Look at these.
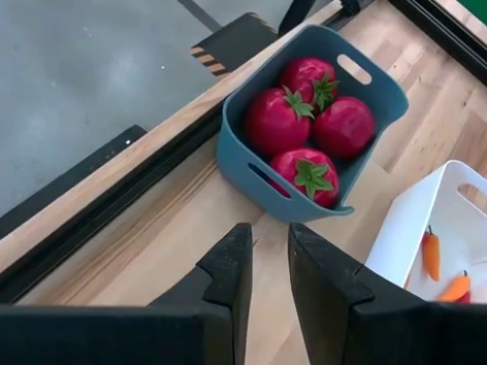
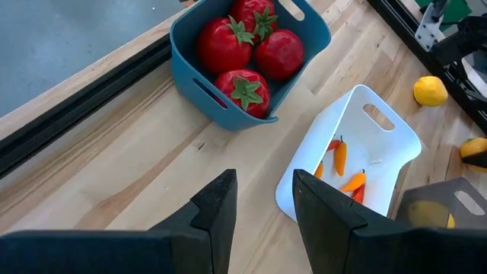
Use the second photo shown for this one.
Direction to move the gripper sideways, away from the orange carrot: left.
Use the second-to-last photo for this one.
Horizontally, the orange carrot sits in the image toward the right.
